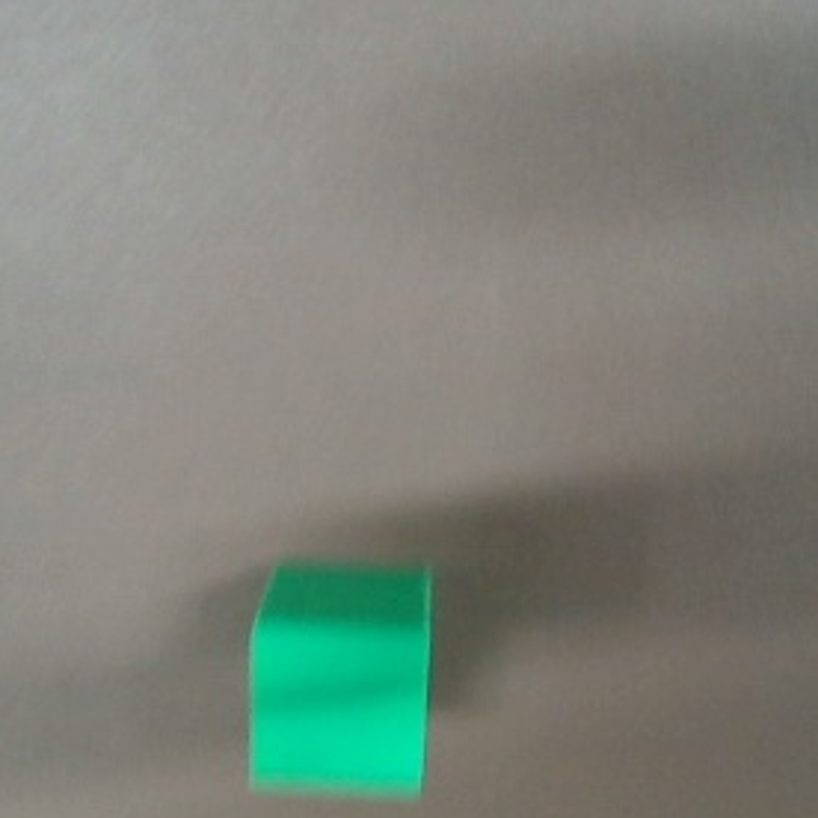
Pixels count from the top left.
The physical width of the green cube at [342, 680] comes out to 0.034 metres.
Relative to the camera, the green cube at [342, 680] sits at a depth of 0.213 metres.
